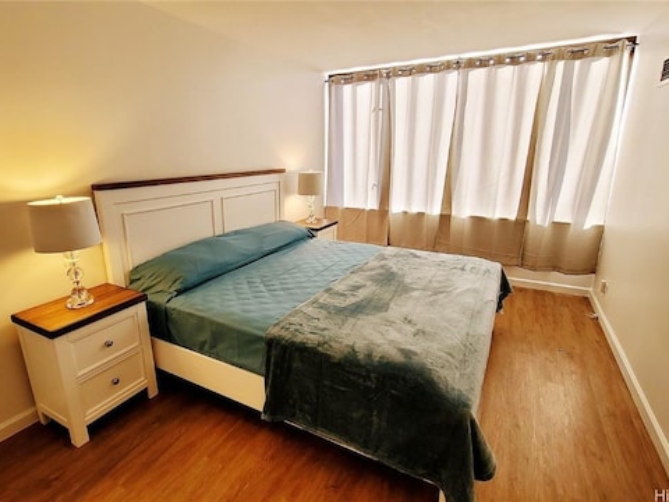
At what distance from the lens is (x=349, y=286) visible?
222 cm

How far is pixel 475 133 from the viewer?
12.4 ft

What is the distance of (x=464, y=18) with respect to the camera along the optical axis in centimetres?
258

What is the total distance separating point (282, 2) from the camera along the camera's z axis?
2.17 m

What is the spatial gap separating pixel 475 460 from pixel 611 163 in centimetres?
313

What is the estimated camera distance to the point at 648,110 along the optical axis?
2645 millimetres

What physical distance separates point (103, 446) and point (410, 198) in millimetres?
3553

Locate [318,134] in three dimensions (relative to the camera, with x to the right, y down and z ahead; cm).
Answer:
(-21, -139, 431)

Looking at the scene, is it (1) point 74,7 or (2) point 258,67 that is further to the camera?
(2) point 258,67

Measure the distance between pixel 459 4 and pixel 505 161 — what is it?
178 centimetres

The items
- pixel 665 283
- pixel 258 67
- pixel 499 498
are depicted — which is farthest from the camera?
pixel 258 67

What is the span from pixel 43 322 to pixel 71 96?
120cm

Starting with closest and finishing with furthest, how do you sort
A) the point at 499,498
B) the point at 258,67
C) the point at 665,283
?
the point at 499,498
the point at 665,283
the point at 258,67

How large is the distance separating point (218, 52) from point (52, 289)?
204cm

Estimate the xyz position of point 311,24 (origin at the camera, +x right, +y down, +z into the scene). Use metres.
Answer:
(-0.18, -1.62, 2.58)

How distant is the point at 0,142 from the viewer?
1574 millimetres

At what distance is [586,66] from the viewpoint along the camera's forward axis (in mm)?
3273

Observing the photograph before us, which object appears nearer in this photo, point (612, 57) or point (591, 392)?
point (591, 392)

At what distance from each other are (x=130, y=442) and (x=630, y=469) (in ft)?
7.73

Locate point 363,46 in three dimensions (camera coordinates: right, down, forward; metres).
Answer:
(0.23, -1.78, 3.18)

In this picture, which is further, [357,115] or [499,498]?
[357,115]

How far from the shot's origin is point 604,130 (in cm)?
329

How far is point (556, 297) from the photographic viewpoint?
12.0 feet
